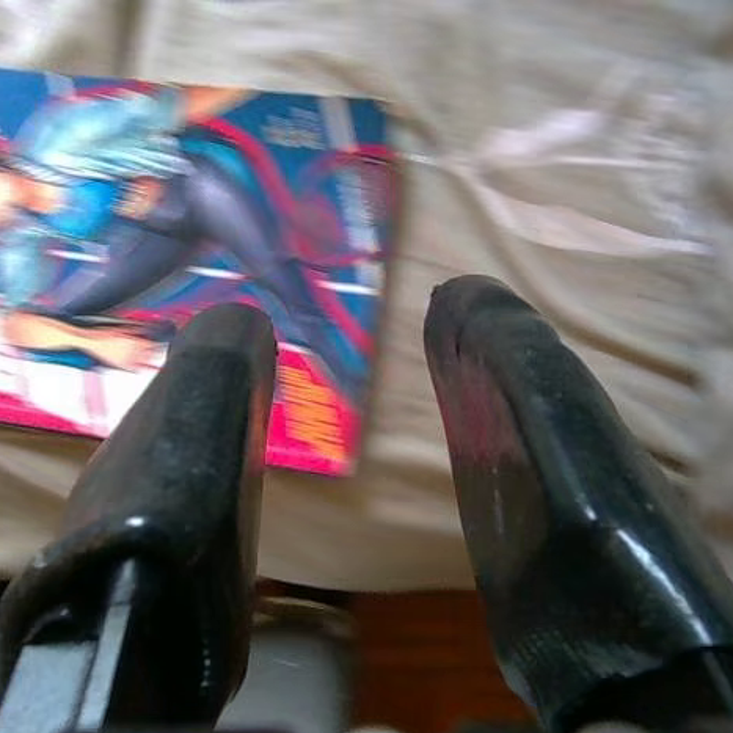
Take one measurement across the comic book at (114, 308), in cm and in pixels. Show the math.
Physical span ≈ 14.8 cm
Endpoints: (95, 435), (150, 83)
Span in the image = √((150 - 95)² + (435 - 83)²) = 356 px
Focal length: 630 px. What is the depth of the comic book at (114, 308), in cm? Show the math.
Depth = focal length · physical span / span in the image = 630 · 14.8 / 356 = 26.2 cm
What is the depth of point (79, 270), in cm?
25.9
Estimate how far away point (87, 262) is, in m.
0.260
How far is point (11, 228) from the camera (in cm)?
26.2
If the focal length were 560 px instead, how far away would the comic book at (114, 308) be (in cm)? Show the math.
Depth = focal length · physical span / span in the image = 560 · 14.8 / 356 = 23.3 cm
